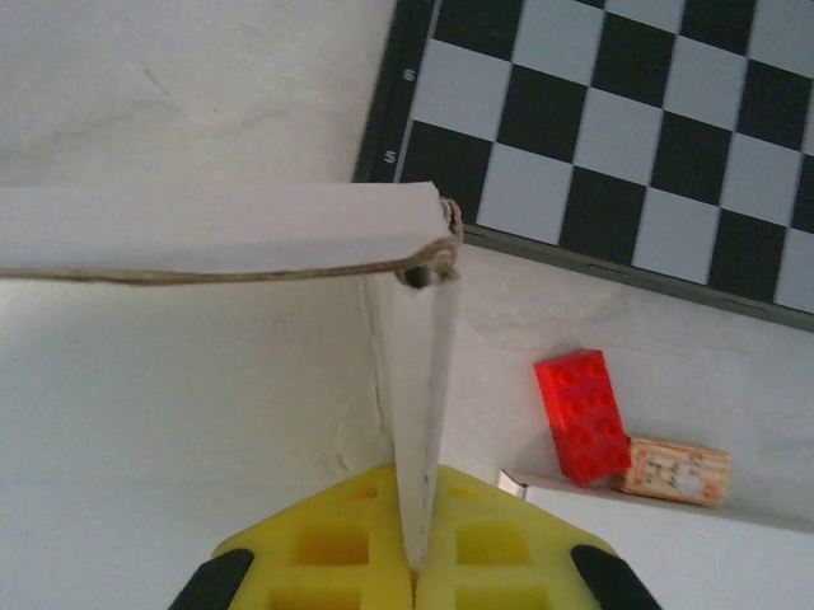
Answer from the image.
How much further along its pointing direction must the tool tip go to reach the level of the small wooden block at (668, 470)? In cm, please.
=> 13.2
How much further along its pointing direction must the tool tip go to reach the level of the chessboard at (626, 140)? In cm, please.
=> 18.4
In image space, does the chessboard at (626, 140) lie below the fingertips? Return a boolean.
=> false
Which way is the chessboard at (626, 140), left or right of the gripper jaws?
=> right
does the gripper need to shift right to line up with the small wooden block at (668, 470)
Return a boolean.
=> true
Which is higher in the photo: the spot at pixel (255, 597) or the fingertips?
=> the fingertips
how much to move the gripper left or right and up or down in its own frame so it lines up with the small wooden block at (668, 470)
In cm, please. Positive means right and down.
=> [14.1, 12.4]
